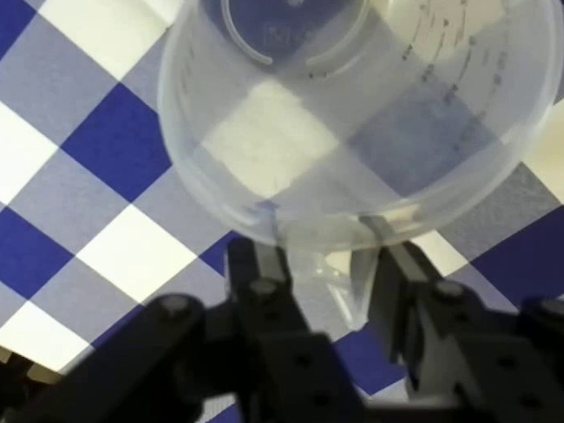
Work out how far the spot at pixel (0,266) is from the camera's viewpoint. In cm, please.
29.1 cm.

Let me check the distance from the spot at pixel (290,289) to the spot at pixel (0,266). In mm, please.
215 mm.

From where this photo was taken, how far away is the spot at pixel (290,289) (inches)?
5.2 in.

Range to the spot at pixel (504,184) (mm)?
264 mm.

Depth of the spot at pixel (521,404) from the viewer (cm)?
9.4 cm.

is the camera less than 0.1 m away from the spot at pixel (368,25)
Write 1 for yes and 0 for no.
0

